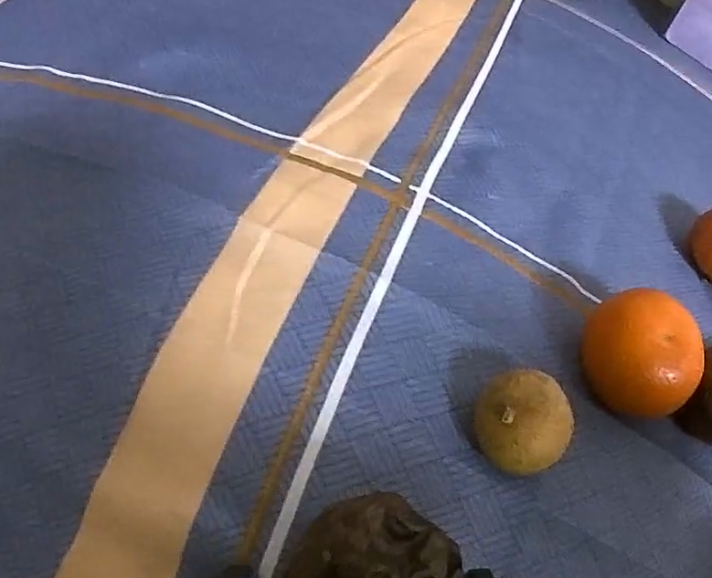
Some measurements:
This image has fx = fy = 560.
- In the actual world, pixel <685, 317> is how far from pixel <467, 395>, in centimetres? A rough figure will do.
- about 7 cm
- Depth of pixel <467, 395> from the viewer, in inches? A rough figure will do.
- about 6 in
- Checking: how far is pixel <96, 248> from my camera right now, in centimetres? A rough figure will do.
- about 15 cm
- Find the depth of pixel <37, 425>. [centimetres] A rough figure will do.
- about 12 cm
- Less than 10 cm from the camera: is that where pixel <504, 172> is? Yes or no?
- no
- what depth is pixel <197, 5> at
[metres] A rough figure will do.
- about 0.23 m
